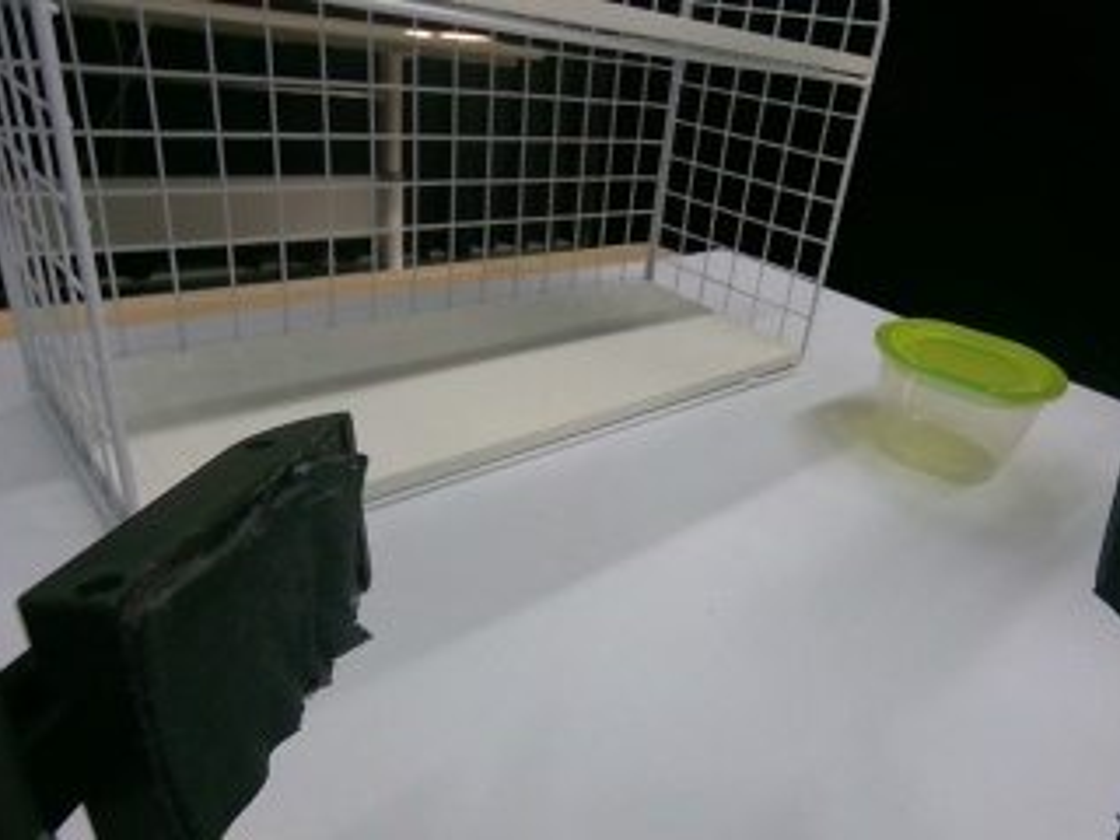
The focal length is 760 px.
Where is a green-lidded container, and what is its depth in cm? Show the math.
Position in the image: (967, 383)
Edge pixels: (880, 379), (1031, 425)
Span in pixels = sqrt((1031 - 880)**2 + (425 - 379)**2) = 158 px
Actual span ~ 7.9 cm
Depth = focal length * actual span / span in pixels = 760 * 7.9 / 158 = 38.0 cm
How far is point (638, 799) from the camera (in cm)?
21.7
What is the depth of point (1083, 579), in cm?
35.3
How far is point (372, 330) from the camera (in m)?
0.437
